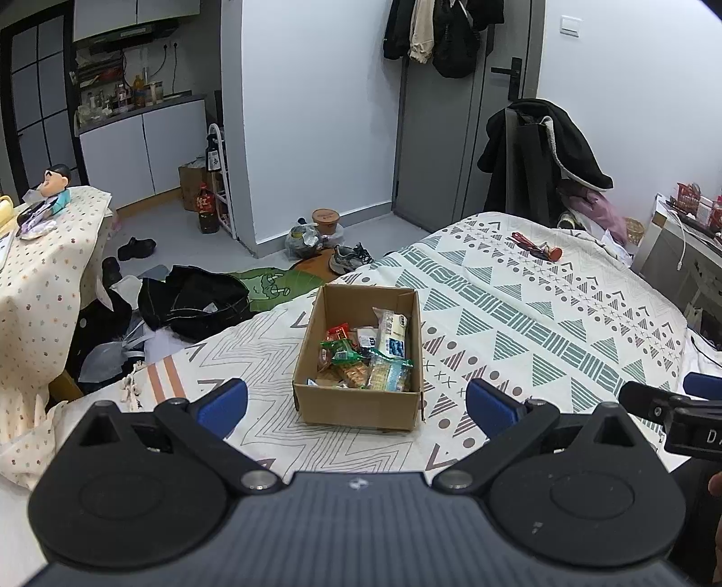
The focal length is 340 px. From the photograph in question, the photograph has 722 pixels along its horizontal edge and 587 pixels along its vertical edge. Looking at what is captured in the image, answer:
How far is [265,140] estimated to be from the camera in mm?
1290

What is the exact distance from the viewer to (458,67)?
1.191m

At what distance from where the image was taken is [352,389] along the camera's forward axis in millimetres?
368

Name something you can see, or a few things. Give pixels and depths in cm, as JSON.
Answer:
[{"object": "green wrapper", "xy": [339, 351], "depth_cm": 47.0}]

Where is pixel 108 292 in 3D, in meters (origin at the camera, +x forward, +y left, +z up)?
(1.086, 1.005, 0.030)

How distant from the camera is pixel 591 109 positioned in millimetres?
908

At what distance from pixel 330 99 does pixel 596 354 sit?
4.803 feet

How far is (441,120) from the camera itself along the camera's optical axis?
4.926ft

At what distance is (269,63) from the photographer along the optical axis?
1090 millimetres

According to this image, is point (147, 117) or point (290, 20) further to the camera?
point (147, 117)

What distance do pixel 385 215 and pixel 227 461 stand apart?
2.027 m

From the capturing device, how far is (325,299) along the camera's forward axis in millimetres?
538

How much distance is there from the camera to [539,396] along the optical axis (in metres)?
0.447

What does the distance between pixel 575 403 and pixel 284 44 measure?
4.995 ft

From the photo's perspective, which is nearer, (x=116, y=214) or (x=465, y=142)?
(x=465, y=142)

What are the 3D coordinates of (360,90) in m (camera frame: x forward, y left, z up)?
(1.430, -0.015, 1.040)

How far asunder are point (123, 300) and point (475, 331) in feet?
4.462

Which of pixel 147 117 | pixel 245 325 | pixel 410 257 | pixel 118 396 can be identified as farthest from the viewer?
pixel 147 117
